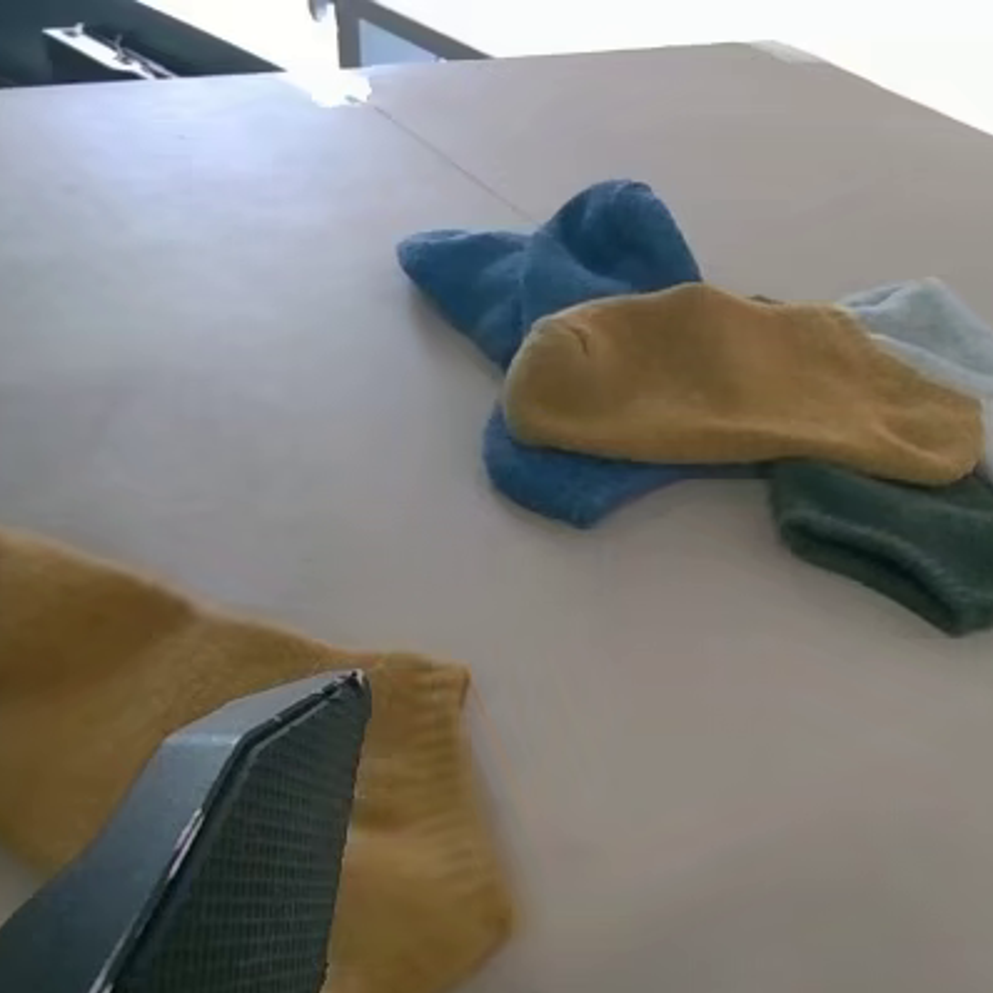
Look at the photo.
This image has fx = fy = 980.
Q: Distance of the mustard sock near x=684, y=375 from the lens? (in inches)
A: 13
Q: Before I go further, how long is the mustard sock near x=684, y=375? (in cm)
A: 17
